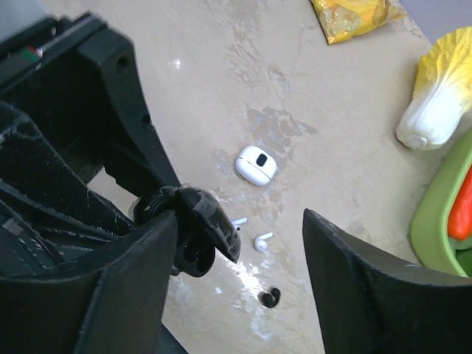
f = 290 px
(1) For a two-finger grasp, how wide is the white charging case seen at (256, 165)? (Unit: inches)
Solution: Just about 2.1 in.
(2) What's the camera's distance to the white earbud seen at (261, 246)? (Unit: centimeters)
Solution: 37.5 cm.
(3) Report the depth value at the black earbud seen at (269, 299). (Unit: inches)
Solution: Depth: 14.5 in.
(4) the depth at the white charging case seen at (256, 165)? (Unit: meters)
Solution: Approximately 0.380 m.
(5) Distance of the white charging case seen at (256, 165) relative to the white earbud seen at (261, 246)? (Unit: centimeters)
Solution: Straight line: 10.5 cm.
